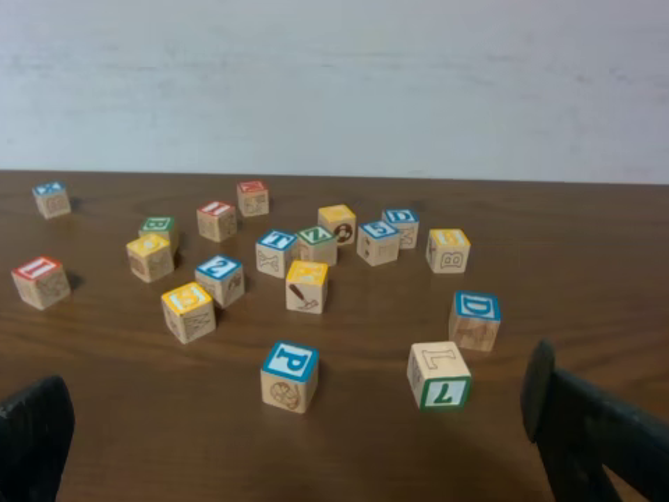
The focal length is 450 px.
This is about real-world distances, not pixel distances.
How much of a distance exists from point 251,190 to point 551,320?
31.8 centimetres

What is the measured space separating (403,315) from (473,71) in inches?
12.95

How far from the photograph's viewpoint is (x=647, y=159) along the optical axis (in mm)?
602

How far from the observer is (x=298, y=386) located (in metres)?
0.279

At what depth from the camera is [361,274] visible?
429 mm

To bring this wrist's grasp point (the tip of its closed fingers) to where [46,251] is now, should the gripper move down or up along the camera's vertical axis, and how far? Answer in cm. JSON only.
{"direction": "up", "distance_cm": 3.4}

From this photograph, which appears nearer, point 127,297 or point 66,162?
point 127,297

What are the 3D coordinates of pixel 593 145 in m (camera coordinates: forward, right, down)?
(0.593, 0.321, -0.131)

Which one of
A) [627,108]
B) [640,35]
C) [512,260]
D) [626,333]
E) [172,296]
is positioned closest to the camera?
[172,296]

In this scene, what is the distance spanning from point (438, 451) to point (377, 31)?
1.463ft

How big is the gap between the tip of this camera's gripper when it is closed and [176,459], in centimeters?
20.6

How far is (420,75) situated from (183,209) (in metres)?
0.324

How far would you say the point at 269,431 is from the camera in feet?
0.920

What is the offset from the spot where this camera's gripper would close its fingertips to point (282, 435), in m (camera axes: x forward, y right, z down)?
(0.184, -0.024, 0.080)

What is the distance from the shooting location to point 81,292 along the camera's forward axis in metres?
0.386

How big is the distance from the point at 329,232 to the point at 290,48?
24.9cm

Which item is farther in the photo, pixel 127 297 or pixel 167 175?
pixel 167 175

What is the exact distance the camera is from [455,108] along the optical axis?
1.862 feet

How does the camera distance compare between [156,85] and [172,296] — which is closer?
[172,296]

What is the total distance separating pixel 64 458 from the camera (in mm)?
86

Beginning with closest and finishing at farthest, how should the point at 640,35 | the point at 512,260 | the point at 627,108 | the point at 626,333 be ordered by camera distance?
the point at 626,333 → the point at 512,260 → the point at 640,35 → the point at 627,108

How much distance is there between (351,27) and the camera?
521 mm

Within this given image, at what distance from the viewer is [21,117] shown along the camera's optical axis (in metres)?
0.572

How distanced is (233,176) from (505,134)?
13.94 inches

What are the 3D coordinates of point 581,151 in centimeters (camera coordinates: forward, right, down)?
(59.7, 31.0, -12.6)

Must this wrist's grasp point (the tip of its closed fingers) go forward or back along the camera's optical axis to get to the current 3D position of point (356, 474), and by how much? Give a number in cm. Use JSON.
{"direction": "forward", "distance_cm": 16.5}

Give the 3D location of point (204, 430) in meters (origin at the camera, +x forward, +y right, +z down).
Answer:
(0.277, -0.082, 0.113)
